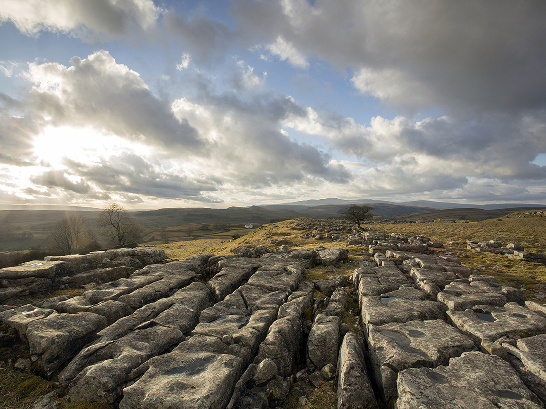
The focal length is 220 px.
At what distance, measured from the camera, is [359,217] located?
2616 inches

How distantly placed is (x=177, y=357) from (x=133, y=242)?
193 feet

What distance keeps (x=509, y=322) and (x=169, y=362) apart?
1508cm

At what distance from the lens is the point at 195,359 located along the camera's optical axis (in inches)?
343

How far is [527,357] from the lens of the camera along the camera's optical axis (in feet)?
26.8

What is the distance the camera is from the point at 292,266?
20.9m

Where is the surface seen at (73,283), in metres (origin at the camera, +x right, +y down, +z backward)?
(-17.09, 6.90, -17.71)

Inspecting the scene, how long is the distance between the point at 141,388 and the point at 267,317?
6.34 m

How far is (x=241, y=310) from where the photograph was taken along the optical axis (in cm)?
1342

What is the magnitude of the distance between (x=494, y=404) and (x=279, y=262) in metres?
17.5

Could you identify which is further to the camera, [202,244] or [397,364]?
[202,244]

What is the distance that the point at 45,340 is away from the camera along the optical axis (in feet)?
30.4

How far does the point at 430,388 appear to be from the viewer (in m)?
6.93

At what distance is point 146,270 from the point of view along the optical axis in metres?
18.8

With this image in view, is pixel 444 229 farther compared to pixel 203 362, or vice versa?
pixel 444 229

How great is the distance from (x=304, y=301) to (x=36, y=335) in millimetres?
13624

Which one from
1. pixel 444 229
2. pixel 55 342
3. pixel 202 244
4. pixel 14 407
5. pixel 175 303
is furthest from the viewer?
pixel 202 244

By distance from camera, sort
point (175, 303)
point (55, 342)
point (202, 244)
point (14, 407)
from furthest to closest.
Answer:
point (202, 244), point (175, 303), point (55, 342), point (14, 407)

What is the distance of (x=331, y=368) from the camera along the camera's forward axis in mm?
9309

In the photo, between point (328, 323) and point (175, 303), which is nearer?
point (328, 323)

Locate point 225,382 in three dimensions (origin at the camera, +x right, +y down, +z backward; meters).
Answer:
(-1.64, 6.11, -7.34)

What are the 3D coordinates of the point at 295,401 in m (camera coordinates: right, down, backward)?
(0.79, 7.30, -8.09)

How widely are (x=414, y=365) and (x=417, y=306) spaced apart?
5448mm
